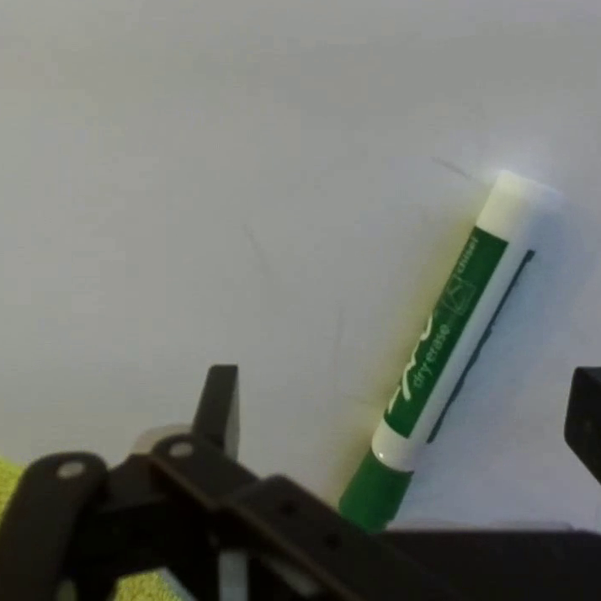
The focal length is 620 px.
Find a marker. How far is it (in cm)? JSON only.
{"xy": [447, 332], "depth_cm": 18.0}
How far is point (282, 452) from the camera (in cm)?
20.5
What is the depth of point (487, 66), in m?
0.167
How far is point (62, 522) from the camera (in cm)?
9.3
